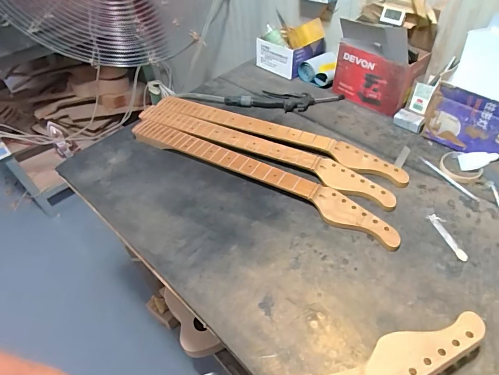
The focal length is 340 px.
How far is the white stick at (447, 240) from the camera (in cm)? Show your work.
Endpoints: (430, 214), (466, 262)
True size ≈ 11.0 cm
Apparent size = sqrt((466 - 430)^2 + (262 - 214)^2) = 60 px
Distance from the camera = focal length * true size / apparent size = 340 * 11.0 / 60 = 62.3 cm
